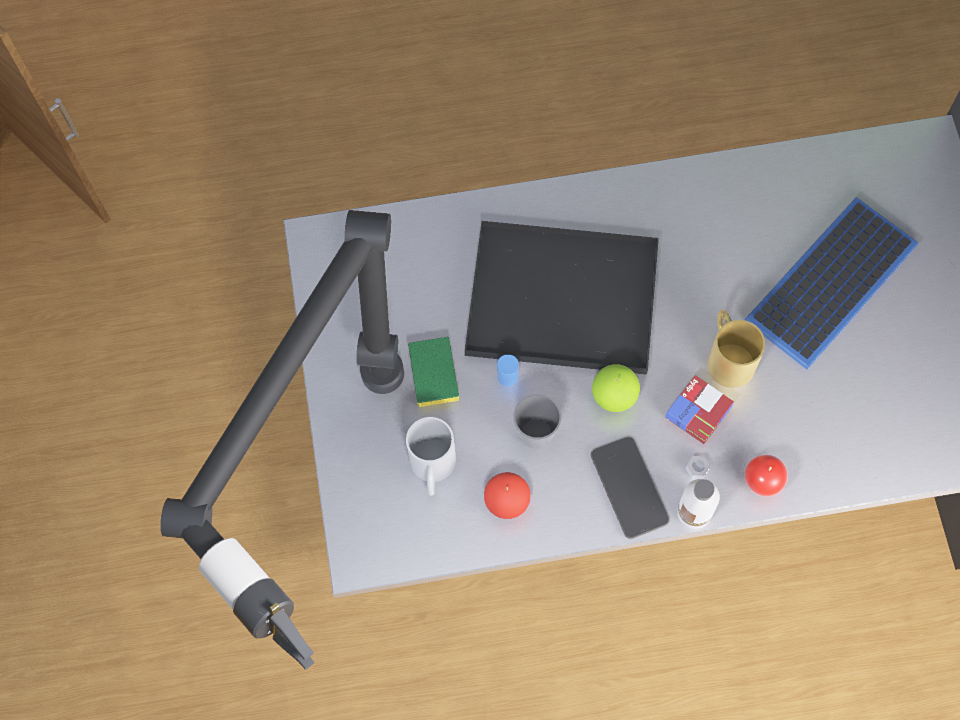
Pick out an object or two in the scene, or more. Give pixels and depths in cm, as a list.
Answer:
- sponge (433, 371): 238.4 cm
- mug (431, 450): 235.7 cm

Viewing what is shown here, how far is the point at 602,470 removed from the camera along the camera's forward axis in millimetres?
2335

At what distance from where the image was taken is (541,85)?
3348mm

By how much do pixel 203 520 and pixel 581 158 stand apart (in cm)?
156.6

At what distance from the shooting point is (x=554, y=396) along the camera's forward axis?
2391 millimetres

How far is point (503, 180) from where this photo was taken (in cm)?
326.1

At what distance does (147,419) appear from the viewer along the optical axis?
120.92 inches

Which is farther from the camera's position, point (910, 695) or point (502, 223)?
point (910, 695)

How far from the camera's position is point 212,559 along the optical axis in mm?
1956

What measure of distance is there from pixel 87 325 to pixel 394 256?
3.172ft

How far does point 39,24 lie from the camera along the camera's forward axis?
3433 millimetres

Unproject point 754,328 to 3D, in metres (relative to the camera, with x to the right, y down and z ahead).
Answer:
(0.434, -0.050, 2.326)

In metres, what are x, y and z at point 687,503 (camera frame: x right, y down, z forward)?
(0.314, 0.217, 2.226)

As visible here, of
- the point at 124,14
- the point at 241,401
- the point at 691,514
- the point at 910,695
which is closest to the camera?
the point at 691,514

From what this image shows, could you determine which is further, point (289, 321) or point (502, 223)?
point (289, 321)

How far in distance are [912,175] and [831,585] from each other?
85.9 centimetres

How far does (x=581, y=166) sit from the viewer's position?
3.270 metres

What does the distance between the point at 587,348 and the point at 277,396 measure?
1.967 ft
